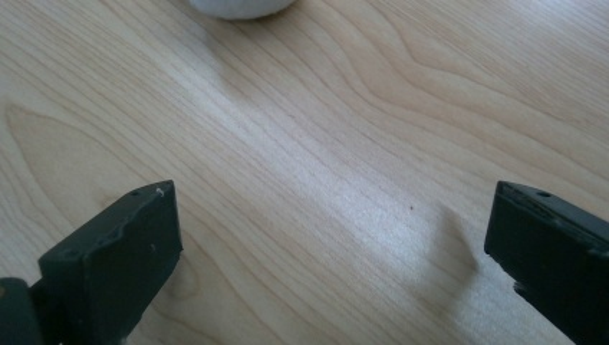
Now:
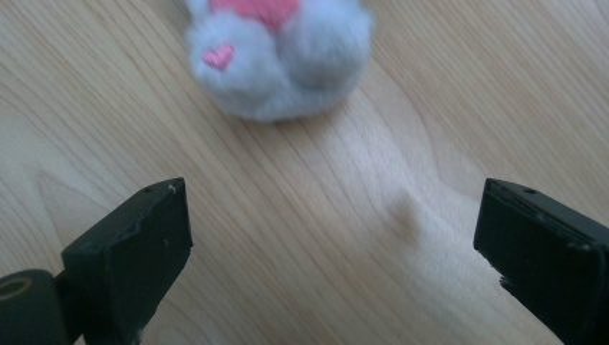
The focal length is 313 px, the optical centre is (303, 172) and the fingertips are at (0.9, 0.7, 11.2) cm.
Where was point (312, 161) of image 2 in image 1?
[305, 77]
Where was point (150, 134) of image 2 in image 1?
[124, 60]
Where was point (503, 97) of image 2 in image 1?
out of view
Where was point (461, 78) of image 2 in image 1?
out of view
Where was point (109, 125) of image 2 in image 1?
[82, 56]
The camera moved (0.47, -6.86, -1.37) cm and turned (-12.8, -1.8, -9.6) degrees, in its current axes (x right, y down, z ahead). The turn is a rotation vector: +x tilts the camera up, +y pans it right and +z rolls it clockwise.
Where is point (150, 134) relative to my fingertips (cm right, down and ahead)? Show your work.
Match in image 1: (124, 60)
Lens distortion: small
With the camera's turn undone = (124, 60) rotated by (12.8, 1.8, 9.6) degrees = (145, -56)
Parallax in y = -56 - 134 = -190 px
Pixels from centre = -56 - 172 = -228 px
Depth = (focal length * move down - pixels from centre * move ahead) / parallax = (313 * (-6.86) - (-228) * (-1.37)) / (-190) = (-2147.18 - 312.36) / (-190) = -2459.54 / (-190) = 12.9 cm
Right of the camera = (x - centre x) * depth / focal length = (150 - 303) * 12.9 / 313 = -6.3 cm
Down from the camera = (y - centre y) * depth / focal length = (134 - 172) * 12.9 / 313 = -1.6 cm
Offset = (right, down, depth) - fingertips = (-6.3, -1.6, 12.9) - (0.9, 0.7, 11.2) = (-7.2, -2.3, 1.7) cm
Would closing now pinch that exact spot? no
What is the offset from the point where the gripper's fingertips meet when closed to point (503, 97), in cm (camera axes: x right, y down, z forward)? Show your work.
Match in image 1: out of view, so can't triangulate
Depth ~ 13.1 cm
Right of the camera = (x - centre x) * depth / focal length = (503 - 303) * 13.1 / 313 = 8.4 cm
Down from the camera = (y - centre y) * depth / focal length = (97 - 172) * 13.1 / 313 = -3.1 cm
Offset = (right, down, depth) - fingertips = (8.4, -3.1, 13.1) - (0.9, 0.7, 11.2) = (7.5, -3.8, 1.9) cm
Would closing now pinch that exact spot? no
